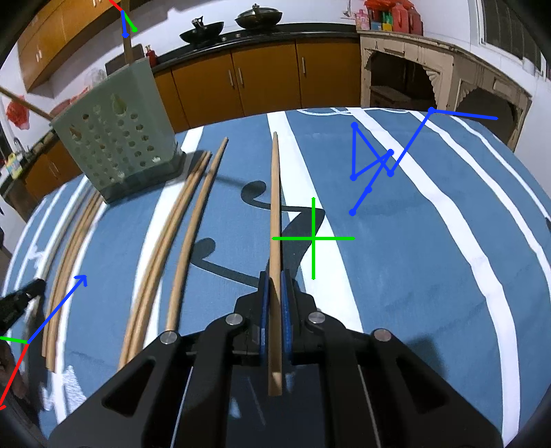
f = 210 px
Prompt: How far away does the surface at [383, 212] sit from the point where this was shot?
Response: The camera sees the surface at [383, 212] at a depth of 159 mm.

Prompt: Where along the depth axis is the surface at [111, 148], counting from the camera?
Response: The surface at [111, 148] has a depth from the camera of 174 mm.

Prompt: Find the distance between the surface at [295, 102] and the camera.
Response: The distance from the camera to the surface at [295, 102] is 1220 mm.

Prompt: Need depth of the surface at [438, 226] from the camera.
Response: The surface at [438, 226] appears at a camera distance of 141 mm.

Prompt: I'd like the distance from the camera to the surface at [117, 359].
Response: The surface at [117, 359] is at a depth of 100 mm.

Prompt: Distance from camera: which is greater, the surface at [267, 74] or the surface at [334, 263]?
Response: Of the surface at [267, 74] and the surface at [334, 263], the one with the larger depth is the surface at [267, 74].

